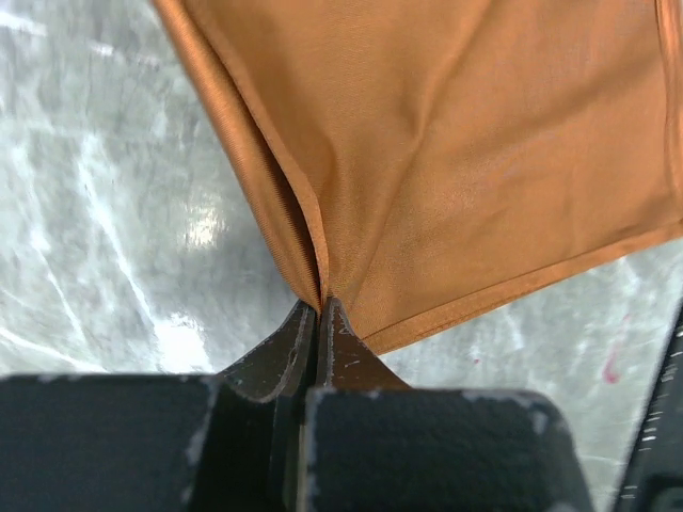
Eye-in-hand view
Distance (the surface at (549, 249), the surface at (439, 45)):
11.2 cm
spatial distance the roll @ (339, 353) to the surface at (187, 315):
No roll in this image
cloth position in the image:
(449, 160)
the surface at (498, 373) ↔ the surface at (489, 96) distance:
13.9 cm
